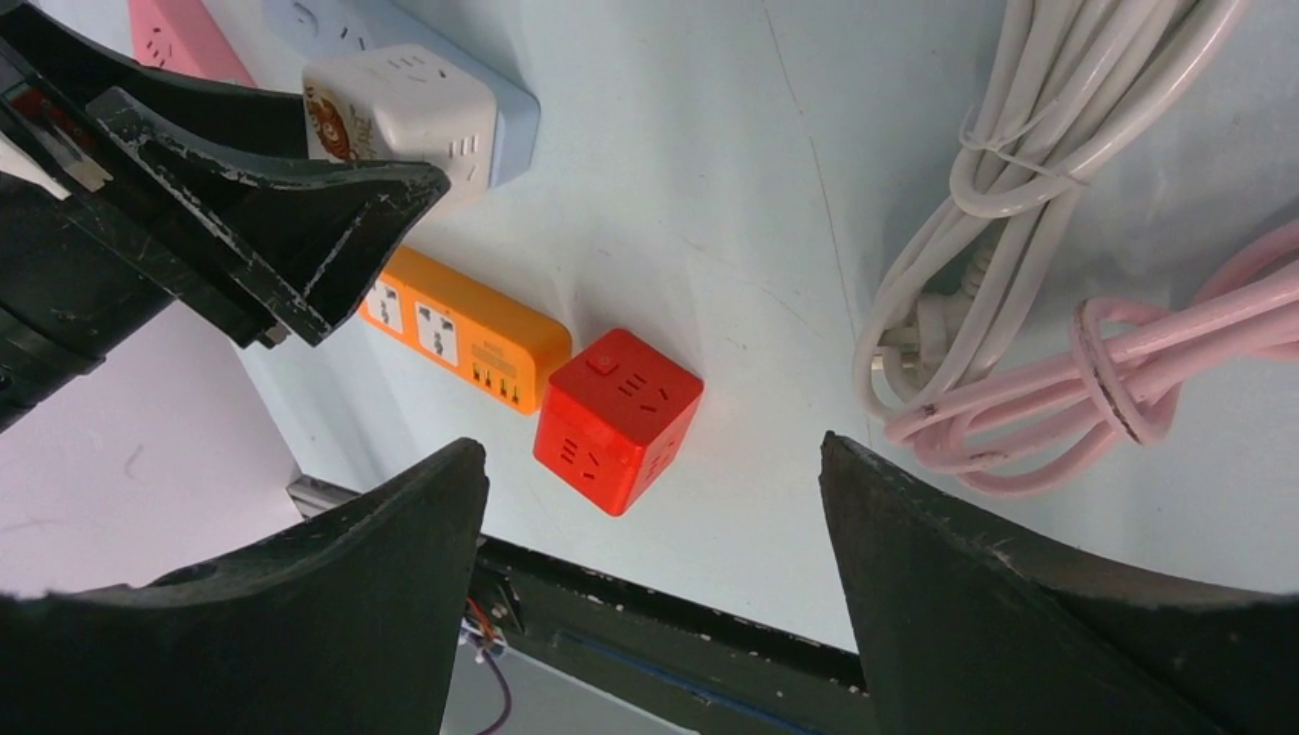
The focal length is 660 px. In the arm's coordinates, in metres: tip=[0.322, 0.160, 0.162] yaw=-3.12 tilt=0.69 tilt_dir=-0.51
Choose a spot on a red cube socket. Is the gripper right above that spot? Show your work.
Red cube socket: at (619, 405)
Spot straight below the gripper: (876, 247)
Gap right in the picture ≈ -0.094 m
Gap up in the picture ≈ -0.086 m
Picture right, in the arm's axes = (cos(yaw), sin(yaw)) = (cos(-3.12), sin(-3.12)) = (-1.000, -0.022)
Picture up, in the arm's axes = (-sin(yaw), cos(yaw)) = (0.022, -1.000)
Move = gap right × picture right + gap up × picture up = -0.094 × (-1.000, -0.022) + (-0.086) × (0.022, -1.000) = (0.092, 0.088) m
Goal = tip + move = (0.322, 0.160) + (0.092, 0.088) = (0.414, 0.248) m
Length of the move = √(0.092² + 0.088²) = 0.127 m
Lined up (within 0.02 m)? 0.127 ≥ 0.02, so no
